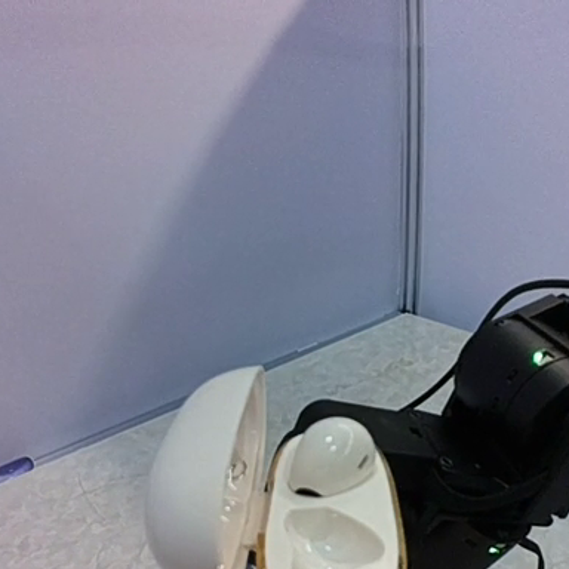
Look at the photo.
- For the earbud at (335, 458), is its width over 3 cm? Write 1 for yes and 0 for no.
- 0
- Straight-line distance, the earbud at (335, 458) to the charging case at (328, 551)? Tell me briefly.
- approx 1.7 cm
